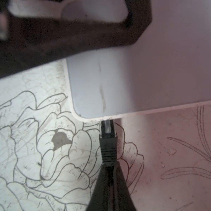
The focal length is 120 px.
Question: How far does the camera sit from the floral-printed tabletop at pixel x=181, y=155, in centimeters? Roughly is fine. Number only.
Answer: 10

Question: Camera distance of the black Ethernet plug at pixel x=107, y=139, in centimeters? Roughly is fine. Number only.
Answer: 9

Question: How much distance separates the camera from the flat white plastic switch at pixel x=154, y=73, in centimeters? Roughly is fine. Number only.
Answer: 7

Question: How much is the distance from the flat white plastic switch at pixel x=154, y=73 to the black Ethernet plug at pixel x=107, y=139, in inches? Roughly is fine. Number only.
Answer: 2

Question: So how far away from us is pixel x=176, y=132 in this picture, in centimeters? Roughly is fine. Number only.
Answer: 10

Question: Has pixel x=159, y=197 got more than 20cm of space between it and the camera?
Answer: Nope.

